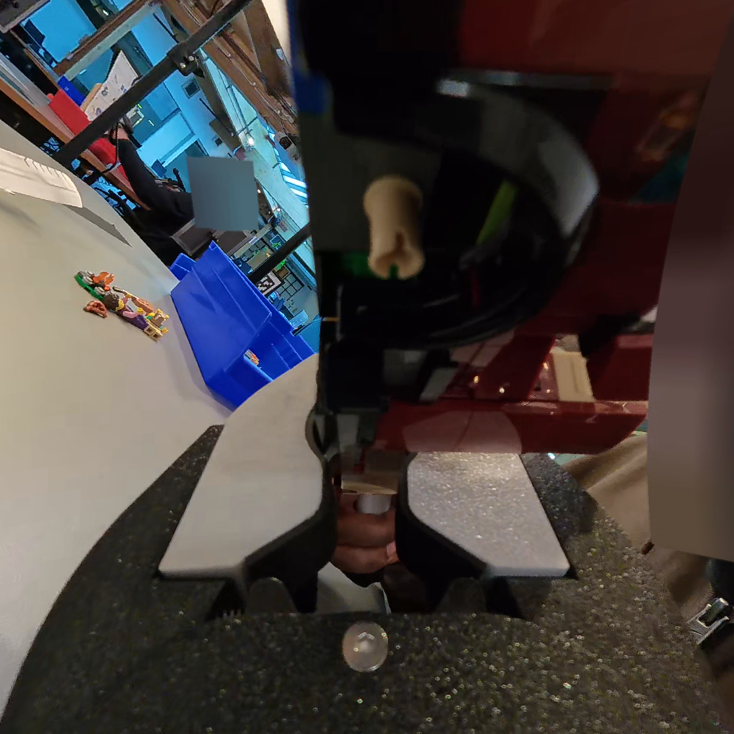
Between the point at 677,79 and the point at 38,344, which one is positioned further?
the point at 38,344

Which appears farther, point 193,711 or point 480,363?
point 480,363

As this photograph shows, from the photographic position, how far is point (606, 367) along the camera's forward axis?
0.07 meters

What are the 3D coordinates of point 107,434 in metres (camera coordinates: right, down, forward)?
(-0.140, 0.038, 0.204)

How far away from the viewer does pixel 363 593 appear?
1.064 ft

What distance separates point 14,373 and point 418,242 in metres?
0.22

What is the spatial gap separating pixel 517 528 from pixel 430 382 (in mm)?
31

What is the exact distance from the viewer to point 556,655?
46 mm

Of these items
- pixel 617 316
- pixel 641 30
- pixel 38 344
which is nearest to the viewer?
pixel 641 30

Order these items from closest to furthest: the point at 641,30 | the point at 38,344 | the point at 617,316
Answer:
the point at 641,30
the point at 617,316
the point at 38,344

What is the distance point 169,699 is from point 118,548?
0.099 ft

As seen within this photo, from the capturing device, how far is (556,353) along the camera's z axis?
0.08 metres

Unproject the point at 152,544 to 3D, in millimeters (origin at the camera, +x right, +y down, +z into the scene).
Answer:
(-37, 32, 65)

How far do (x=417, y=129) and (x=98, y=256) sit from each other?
1.656 ft

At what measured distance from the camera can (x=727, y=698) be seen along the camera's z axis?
6.18 inches

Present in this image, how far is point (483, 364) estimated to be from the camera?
66mm

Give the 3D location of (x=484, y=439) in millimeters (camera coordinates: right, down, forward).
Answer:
(24, 16, 77)

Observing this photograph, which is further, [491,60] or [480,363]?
[480,363]

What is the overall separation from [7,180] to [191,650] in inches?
16.17

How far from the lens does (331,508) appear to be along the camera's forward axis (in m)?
0.07

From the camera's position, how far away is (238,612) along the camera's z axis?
0.207ft

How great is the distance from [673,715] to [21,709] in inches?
3.18

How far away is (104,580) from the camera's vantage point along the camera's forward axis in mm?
59
